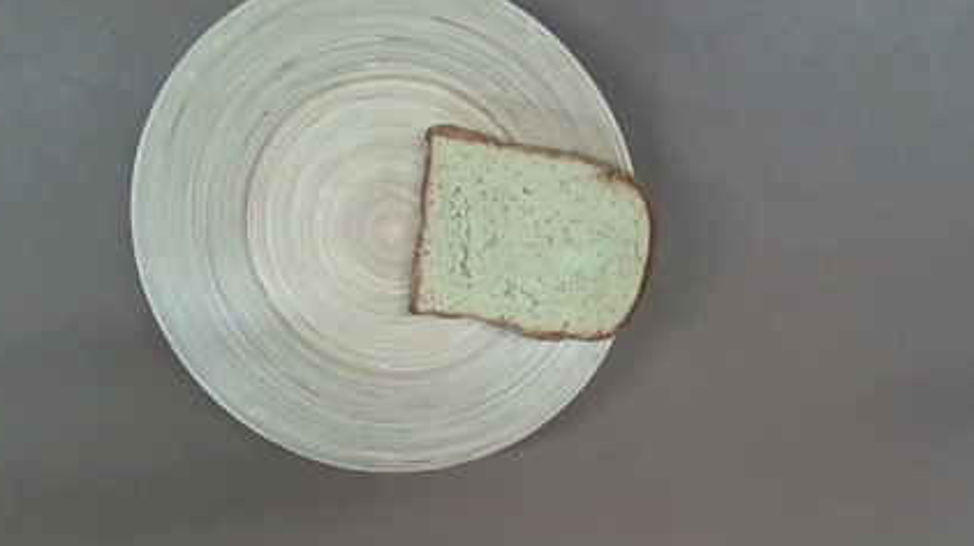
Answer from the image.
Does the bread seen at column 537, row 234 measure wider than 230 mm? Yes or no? no
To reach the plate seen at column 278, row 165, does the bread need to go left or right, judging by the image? left
